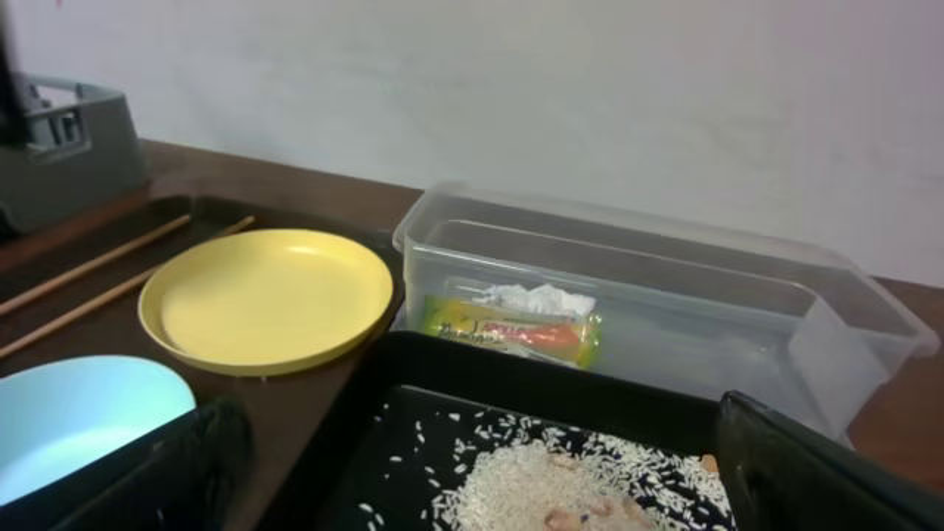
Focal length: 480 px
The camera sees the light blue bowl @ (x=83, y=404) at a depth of 25.9 centimetres.
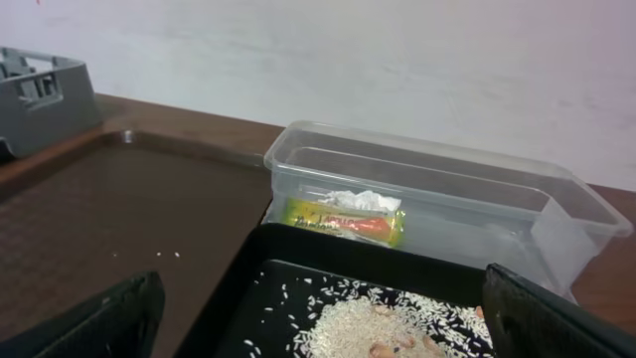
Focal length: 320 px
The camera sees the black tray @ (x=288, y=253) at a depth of 32.1 centimetres.
